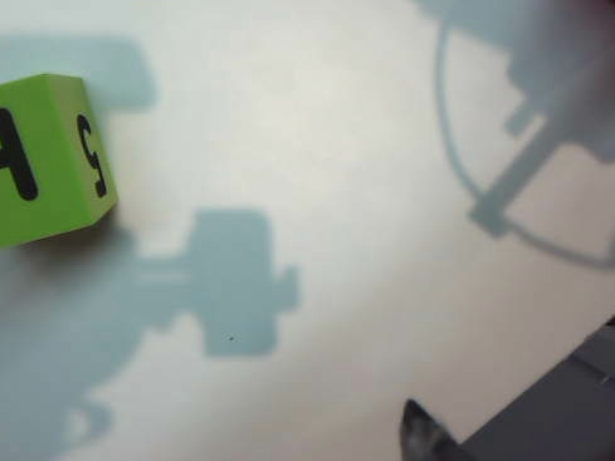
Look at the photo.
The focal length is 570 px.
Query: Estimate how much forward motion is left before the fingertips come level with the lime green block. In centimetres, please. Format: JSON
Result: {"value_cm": 10.2}
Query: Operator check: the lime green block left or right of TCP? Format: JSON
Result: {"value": "left"}
